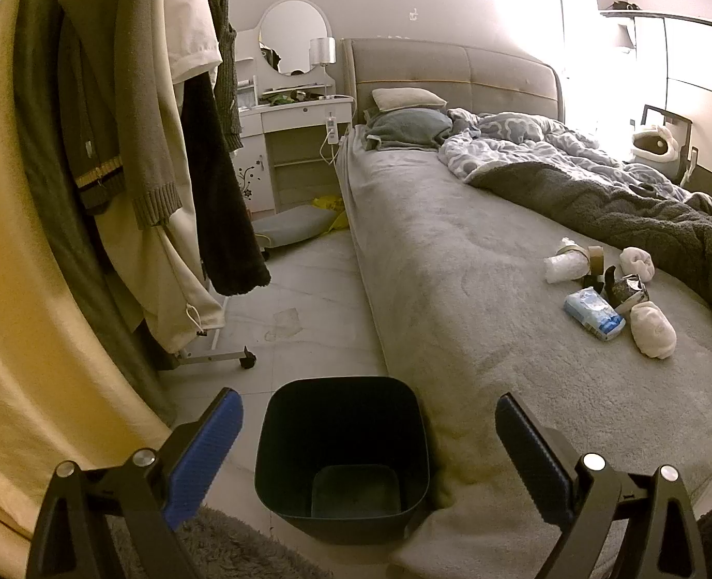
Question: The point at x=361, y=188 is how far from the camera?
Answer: 1.070 metres.

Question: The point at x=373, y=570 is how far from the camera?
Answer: 0.409 metres.

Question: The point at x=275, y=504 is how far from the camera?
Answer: 0.340 metres.

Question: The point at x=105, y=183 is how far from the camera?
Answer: 0.347 metres.

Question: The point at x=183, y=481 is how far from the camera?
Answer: 0.062 metres.

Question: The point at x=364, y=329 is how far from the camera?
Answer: 0.960 metres.

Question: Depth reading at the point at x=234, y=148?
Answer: 0.986 metres.

